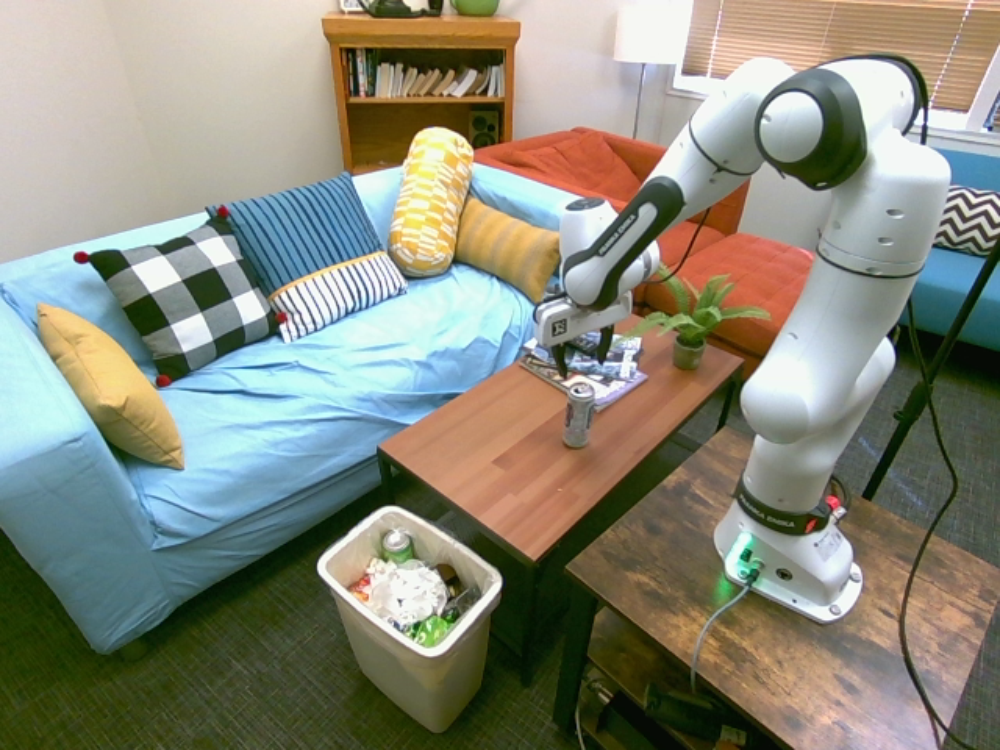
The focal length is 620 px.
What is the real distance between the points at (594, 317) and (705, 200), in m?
0.37
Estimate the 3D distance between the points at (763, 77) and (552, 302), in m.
0.50
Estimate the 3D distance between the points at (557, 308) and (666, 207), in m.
0.33
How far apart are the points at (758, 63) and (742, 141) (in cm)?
8.5
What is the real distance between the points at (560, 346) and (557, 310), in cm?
8.4
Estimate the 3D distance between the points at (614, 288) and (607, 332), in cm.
26.8
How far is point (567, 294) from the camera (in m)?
0.98
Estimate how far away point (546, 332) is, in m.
1.12
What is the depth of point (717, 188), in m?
0.81
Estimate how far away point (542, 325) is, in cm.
111.3
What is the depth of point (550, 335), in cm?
113.1
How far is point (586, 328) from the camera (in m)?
1.16
